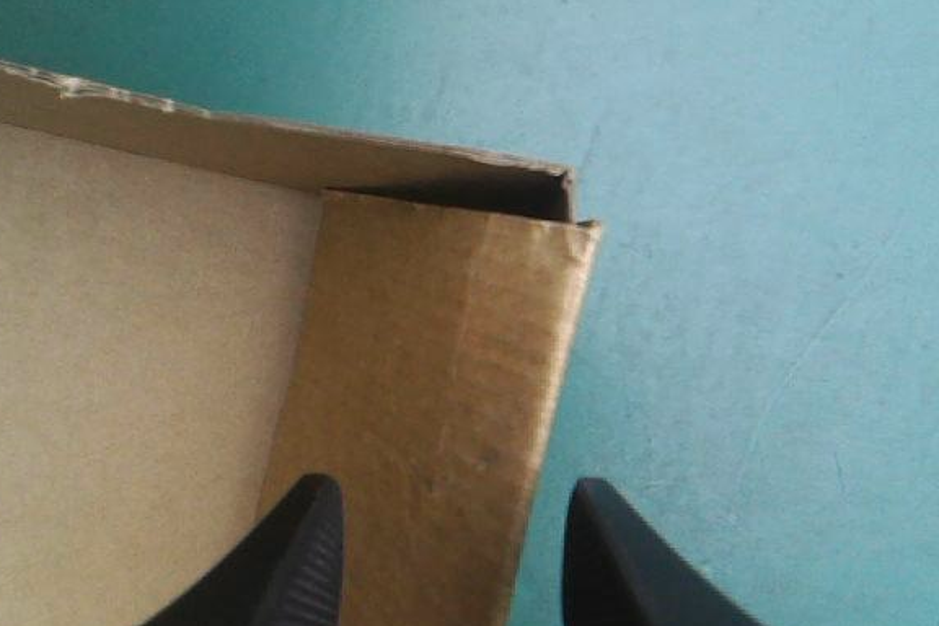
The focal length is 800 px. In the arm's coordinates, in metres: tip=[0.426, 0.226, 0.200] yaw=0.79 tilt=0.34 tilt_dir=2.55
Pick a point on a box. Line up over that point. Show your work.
Box: at (193, 307)
Spot straight below the gripper: (472, 421)
Gap right in the picture ≈ -0.082 m
Gap up in the picture ≈ 0.031 m
Picture right, in the arm's axes = (cos(yaw), sin(yaw)) = (cos(0.79), sin(0.79)) = (0.704, 0.710)
Picture up, in the arm's axes = (-sin(yaw), cos(yaw)) = (-0.710, 0.704)
Move = gap right × picture right + gap up × picture up = -0.082 × (0.704, 0.710) + 0.031 × (-0.710, 0.704) = (-0.080, -0.036) m
Target = tip + move = (0.426, 0.226) + (-0.080, -0.036) = (0.346, 0.190) m
Length of the move = √((-0.080)² + (-0.036)²) = 0.088 m
Already lined up (within 0.02 m)? 0.088 ≥ 0.02, so no
